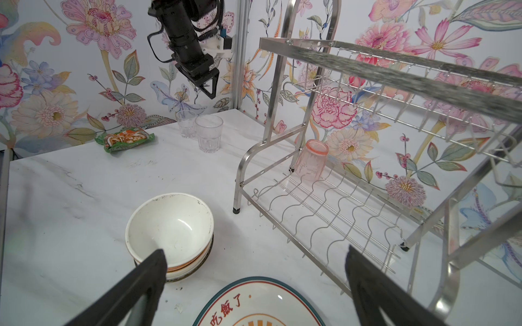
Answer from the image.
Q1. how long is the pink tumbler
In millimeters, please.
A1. 100 mm

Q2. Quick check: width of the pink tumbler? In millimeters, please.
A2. 62 mm

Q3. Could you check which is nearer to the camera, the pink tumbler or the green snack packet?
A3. The pink tumbler

